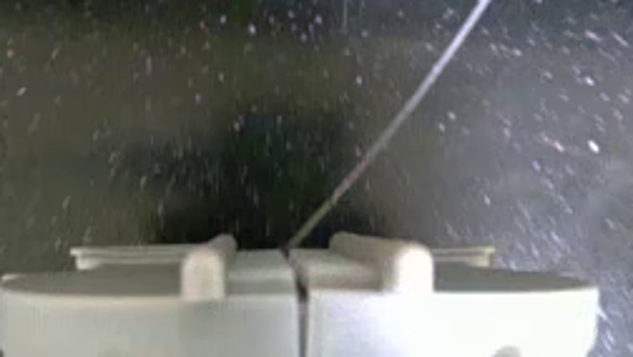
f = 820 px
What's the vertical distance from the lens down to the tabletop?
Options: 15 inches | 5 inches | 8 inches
5 inches
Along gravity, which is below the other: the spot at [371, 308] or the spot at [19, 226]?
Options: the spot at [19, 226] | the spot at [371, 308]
the spot at [19, 226]
